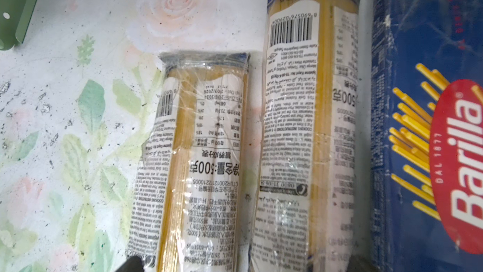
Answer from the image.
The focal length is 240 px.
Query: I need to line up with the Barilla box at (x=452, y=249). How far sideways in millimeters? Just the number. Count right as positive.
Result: 103
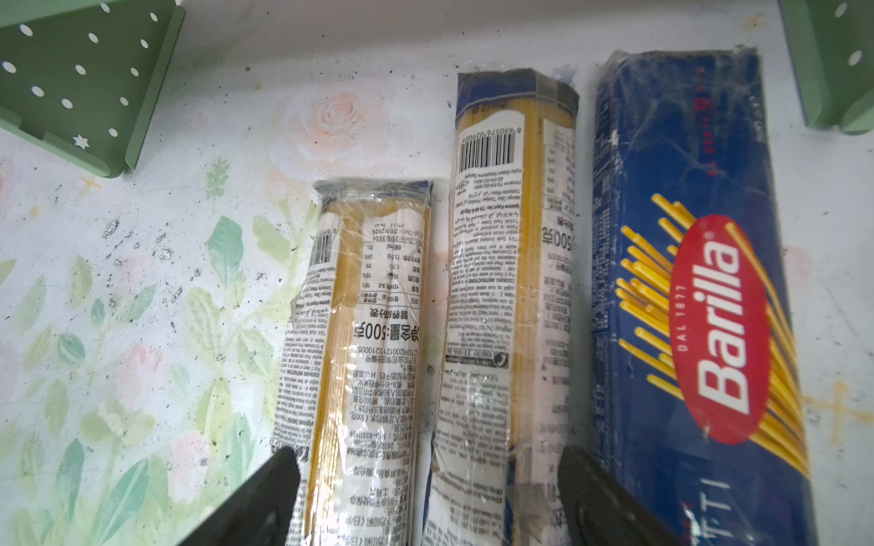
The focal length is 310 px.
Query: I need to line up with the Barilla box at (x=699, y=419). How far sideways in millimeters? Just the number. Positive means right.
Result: 104
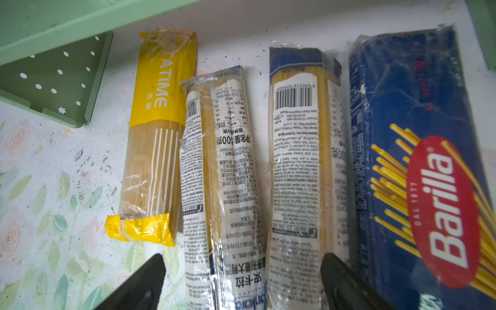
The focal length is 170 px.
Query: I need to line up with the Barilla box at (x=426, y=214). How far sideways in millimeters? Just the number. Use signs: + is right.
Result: 114
